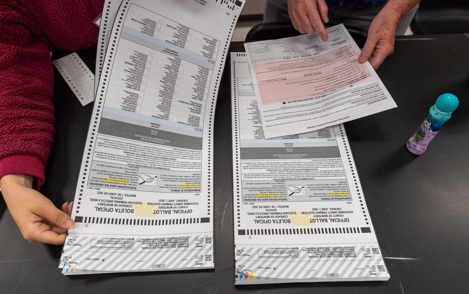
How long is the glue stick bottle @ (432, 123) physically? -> about 10.5 cm
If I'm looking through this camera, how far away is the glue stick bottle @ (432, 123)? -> about 46.3 cm
